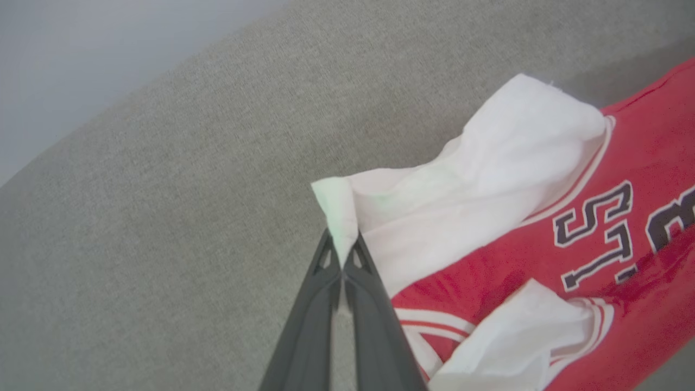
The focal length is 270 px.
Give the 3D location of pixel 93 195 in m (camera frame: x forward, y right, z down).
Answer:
(0.213, -0.210, -0.011)

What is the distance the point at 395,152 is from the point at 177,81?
0.201 m

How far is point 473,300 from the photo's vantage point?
19.4cm

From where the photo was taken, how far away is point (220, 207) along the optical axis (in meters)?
0.206

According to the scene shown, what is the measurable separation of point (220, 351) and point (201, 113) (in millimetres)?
190

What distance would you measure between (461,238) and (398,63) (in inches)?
6.20

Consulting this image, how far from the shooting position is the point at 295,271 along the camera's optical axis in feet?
0.653

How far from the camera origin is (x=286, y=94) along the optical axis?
0.723ft

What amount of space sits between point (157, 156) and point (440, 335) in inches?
10.36

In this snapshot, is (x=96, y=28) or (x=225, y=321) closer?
(x=225, y=321)

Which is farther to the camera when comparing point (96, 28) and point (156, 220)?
point (96, 28)

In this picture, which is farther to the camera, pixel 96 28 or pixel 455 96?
pixel 96 28

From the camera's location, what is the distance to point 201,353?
19.5 centimetres

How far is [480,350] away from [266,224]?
179 mm

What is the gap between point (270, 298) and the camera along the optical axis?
19.7 centimetres

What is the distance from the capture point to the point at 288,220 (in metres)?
0.204

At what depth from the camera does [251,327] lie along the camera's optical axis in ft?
0.642

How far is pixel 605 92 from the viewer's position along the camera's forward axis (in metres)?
0.217

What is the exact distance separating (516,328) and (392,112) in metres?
0.184

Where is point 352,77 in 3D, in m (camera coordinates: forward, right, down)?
(0.221, 0.005, -0.109)

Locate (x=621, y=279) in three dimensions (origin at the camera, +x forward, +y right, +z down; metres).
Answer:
(0.192, 0.210, 0.055)
